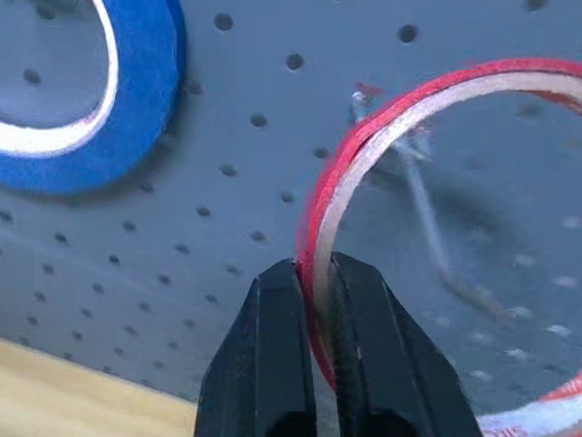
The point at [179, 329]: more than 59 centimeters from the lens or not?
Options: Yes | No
No

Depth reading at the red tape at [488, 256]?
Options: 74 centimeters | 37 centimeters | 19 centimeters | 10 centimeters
19 centimeters

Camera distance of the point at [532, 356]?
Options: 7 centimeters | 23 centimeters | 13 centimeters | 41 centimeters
23 centimeters

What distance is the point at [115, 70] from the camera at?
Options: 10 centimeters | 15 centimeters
15 centimeters

